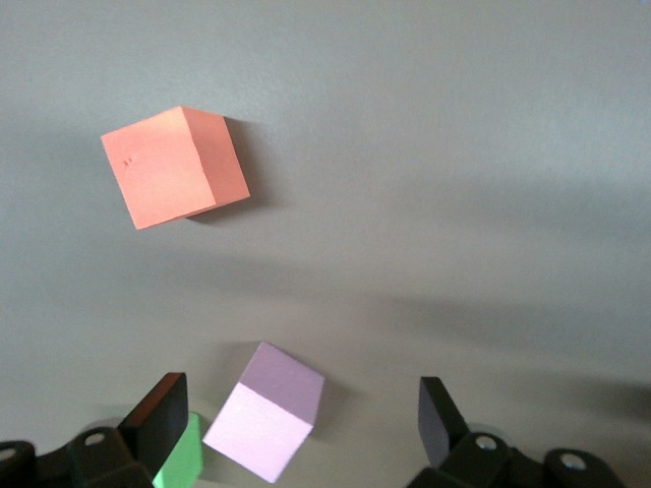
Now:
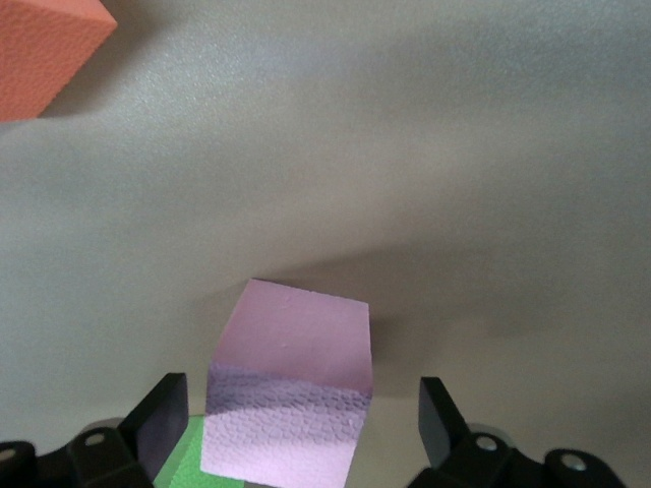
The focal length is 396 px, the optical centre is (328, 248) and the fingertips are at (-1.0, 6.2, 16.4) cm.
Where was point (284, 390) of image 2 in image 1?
[269, 411]
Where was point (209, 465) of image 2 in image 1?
[213, 438]
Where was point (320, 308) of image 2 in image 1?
[298, 372]
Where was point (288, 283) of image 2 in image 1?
[283, 350]
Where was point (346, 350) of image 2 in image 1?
[305, 399]
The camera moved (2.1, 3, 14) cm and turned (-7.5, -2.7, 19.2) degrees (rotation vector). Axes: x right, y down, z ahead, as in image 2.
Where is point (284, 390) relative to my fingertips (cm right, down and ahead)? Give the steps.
Match in image 1: (269, 411)
Lens distortion: small
Corrected for the turn = (269, 411) rotated by (7.5, 2.7, -19.2) degrees = (336, 360)
Parallax in x = 336 - 284 = 52 px
Pixels from centre = 336 - 328 = 8 px
Depth = (focal length × move right - pixels from centre × move ahead) / parallax = (396 × 2.1 - 8 × 14) / 52 = (831.6 - 112) / 52 = 719.6 / 52 = 13.8 cm
Right of the camera = (x - centre x) × depth / focal length = (284 - 328) × 13.8 / 396 = -1.5 cm
Down from the camera = (y - centre y) × depth / focal length = (390 - 248) × 13.8 / 396 = 4.9 cm
Offset = (right, down, depth) - fingertips = (-1.5, 4.9, 13.8) - (-1.0, 6.2, 16.4) = (-0.5, -1.3, -2.6) cm
Between the fingers? maybe
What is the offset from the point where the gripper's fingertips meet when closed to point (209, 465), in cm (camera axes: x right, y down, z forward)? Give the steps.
Match in image 1: (213, 438)
Lens distortion: small
Corrected for the turn = (213, 438) rotated by (7.5, 2.7, -19.2) degrees = (294, 399)
Parallax in x = 294 - 209 = 85 px
Pixels from centre = 294 - 328 = -34 px
Depth = (focal length × move right - pixels from centre × move ahead) / parallax = (396 × 2.1 - (-34) × 14) / 85 = (831.6 - (-476)) / 85 = 1307.6 / 85 = 15.4 cm
Right of the camera = (x - centre x) × depth / focal length = (209 - 328) × 15.4 / 396 = -4.6 cm
Down from the camera = (y - centre y) × depth / focal length = (465 - 248) × 15.4 / 396 = 8.4 cm
Offset = (right, down, depth) - fingertips = (-4.6, 8.4, 15.4) - (-1.0, 6.2, 16.4) = (-3.6, 2.2, -1.0) cm
Between the fingers? no
